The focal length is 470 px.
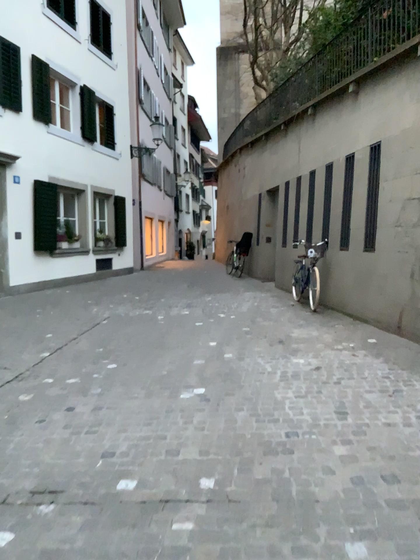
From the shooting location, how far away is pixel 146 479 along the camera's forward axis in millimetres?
2588

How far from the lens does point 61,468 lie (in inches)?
109

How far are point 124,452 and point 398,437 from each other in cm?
173

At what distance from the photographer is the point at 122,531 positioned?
6.97 ft

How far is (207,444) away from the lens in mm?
2998

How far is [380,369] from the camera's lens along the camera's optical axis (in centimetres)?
444

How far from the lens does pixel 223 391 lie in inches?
158

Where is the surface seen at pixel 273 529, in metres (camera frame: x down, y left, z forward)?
(1.14, -0.29, 2.11)

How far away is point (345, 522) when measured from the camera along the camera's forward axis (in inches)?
84.1

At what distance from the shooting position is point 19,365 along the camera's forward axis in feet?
16.3

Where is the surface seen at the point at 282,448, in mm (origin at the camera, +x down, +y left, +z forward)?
(1072, -449, 2891)

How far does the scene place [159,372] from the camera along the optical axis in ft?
15.3

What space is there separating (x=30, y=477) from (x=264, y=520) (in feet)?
4.53

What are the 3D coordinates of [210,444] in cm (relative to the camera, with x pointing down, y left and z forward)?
(108, -1, 300)

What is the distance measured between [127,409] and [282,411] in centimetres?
120
